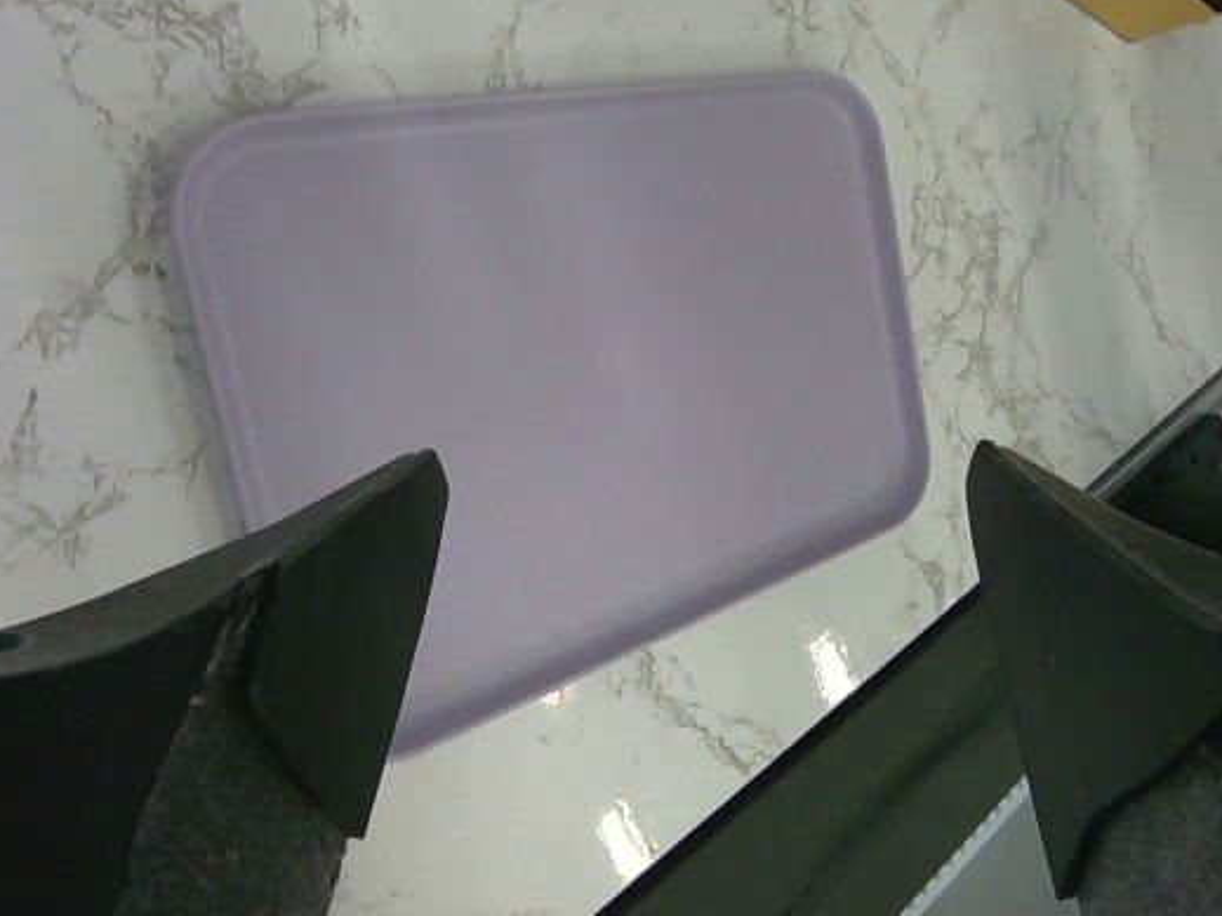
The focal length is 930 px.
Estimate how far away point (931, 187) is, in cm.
48.6
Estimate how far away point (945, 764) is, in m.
0.49
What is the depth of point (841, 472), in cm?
44.5
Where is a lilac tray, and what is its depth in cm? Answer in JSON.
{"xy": [627, 302], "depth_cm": 37.8}
